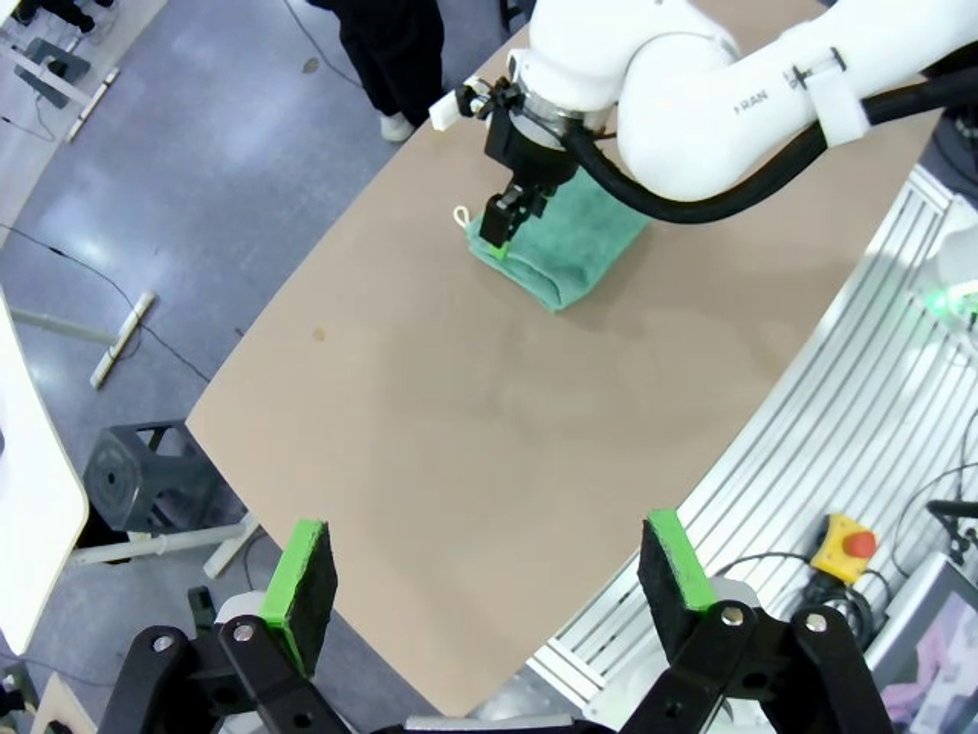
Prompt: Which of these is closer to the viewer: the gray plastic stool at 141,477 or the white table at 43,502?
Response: In this photo, of the gray plastic stool at 141,477 and the white table at 43,502, the one closer to the camera is the white table.

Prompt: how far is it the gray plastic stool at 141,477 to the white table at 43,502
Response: The vector from the gray plastic stool at 141,477 to the white table at 43,502 has a length of 0.509 m.

